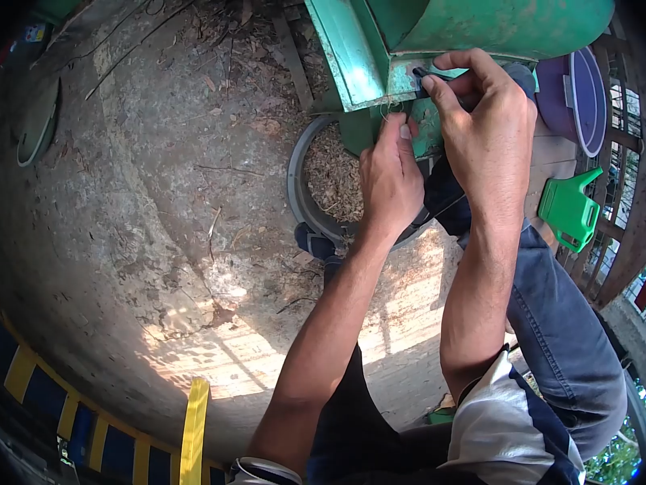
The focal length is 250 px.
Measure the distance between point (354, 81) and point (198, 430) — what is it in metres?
1.907

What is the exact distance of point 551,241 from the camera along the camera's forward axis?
2.713ft

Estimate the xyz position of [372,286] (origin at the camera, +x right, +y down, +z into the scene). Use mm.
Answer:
(57, 51, 282)

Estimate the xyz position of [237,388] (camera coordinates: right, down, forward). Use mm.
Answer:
(-684, 1155, 1645)

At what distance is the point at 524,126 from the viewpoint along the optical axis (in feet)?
0.375

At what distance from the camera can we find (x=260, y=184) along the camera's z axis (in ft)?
3.062

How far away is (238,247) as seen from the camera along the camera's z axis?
105.3 centimetres

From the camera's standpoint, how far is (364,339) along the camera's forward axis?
1.512 metres

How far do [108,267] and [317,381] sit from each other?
1364mm

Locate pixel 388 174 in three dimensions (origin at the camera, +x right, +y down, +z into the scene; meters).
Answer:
(0.066, -0.069, 0.239)

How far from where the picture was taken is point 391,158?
236 millimetres

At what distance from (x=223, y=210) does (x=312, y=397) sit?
2.815ft

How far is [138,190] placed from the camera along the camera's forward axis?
0.845m

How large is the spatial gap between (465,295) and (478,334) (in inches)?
2.03

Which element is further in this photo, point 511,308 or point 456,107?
point 511,308

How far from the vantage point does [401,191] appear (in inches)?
9.54

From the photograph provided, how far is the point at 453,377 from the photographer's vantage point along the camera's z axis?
0.276 meters

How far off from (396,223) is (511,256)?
128mm

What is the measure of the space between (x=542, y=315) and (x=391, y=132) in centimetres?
27.5
